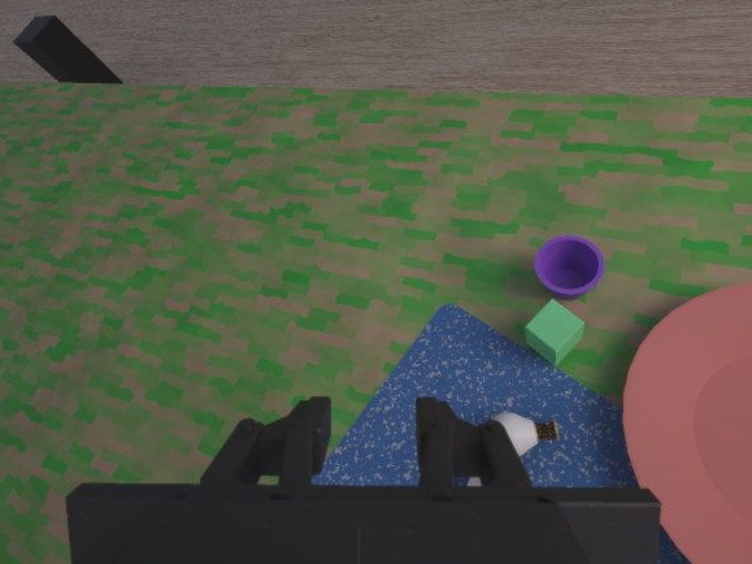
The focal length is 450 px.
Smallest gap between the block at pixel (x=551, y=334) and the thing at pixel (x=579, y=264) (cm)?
0.7
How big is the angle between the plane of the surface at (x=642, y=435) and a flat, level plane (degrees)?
27
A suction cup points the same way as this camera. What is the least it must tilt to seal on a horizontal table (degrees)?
31
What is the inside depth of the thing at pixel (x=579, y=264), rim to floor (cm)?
3.3
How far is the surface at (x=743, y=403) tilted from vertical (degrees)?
90
